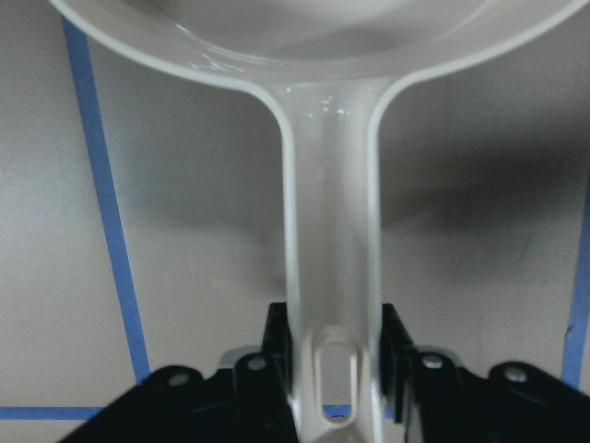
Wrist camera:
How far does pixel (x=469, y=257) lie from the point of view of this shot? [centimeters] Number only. 21.6
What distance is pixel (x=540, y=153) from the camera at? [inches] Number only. 7.9
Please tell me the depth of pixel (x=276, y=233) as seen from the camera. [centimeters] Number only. 21.8
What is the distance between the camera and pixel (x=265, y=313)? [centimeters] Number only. 23.1
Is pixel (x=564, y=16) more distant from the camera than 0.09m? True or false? True.
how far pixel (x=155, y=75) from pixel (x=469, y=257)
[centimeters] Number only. 17.5
